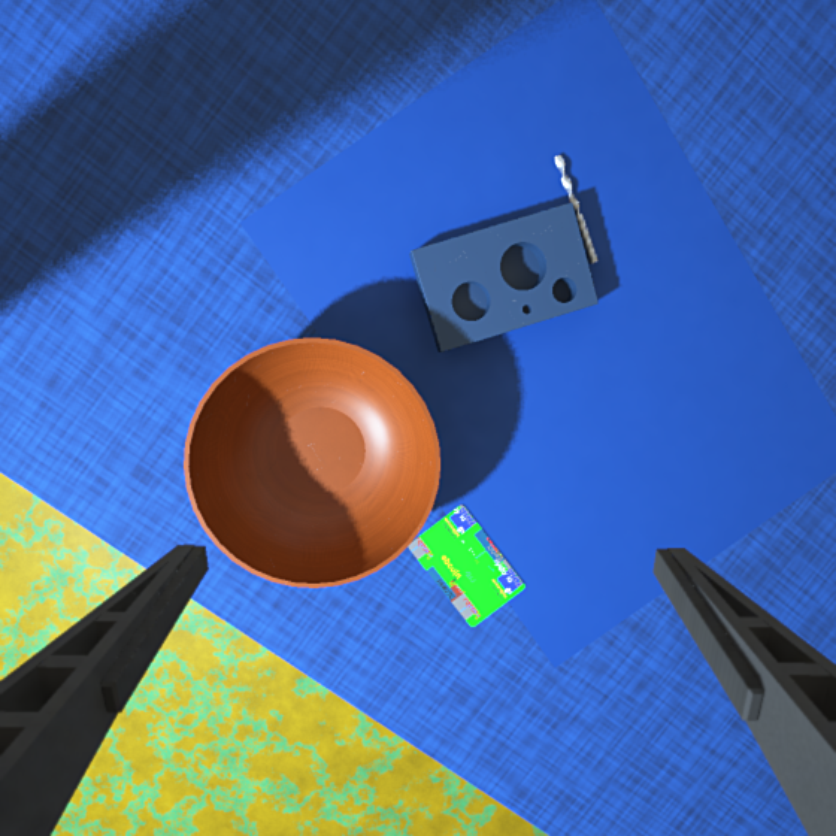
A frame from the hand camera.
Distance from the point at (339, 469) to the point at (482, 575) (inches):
6
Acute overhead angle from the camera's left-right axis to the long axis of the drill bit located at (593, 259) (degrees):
69
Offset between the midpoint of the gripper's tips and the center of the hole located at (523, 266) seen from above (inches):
6
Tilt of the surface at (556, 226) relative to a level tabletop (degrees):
0
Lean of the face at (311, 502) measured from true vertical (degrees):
79
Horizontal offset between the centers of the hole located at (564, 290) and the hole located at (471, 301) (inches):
3
